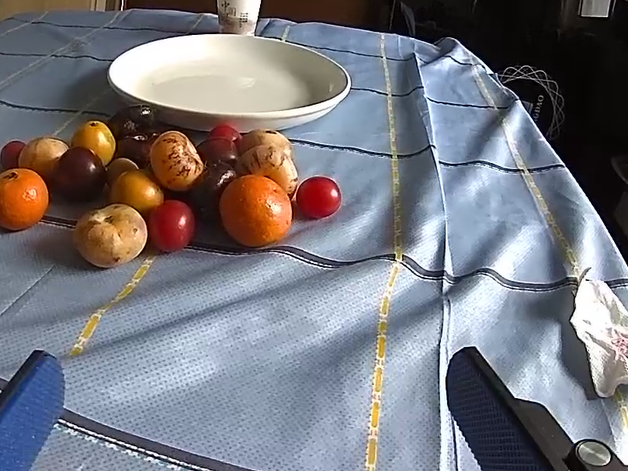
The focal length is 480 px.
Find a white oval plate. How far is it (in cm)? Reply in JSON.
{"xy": [204, 81], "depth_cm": 53.1}
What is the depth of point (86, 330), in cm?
23.2
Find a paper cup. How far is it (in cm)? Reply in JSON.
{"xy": [238, 3], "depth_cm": 64.5}
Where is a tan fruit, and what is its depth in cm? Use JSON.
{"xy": [109, 234], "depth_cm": 27.1}
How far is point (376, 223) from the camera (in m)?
0.34
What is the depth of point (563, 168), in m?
0.41
